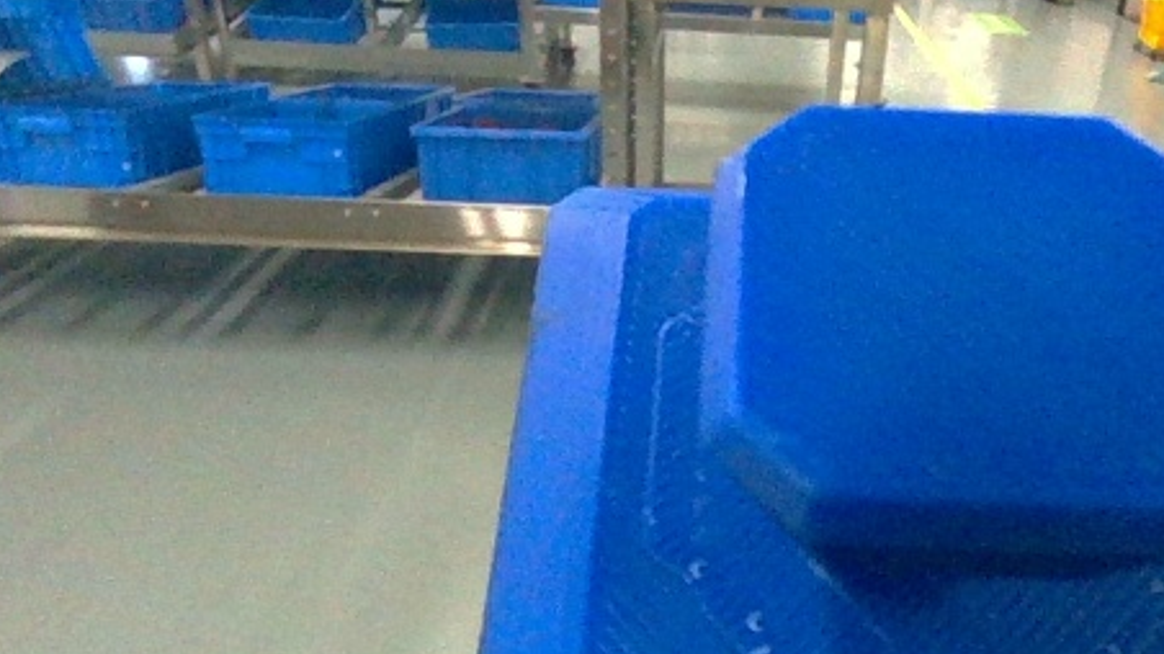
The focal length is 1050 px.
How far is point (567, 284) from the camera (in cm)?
7.0
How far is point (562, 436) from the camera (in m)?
0.065
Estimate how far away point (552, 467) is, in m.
0.064
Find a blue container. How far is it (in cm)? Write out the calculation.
Pixel: (475, 163)
Edge pixels: (418, 146), (598, 146)
Size in the image = 598 - 418 = 180 px
Actual size ≈ 36.0 cm
Depth = focal length · actual size / size in the image = 1050 · 36.0 / 180 = 210.0 cm
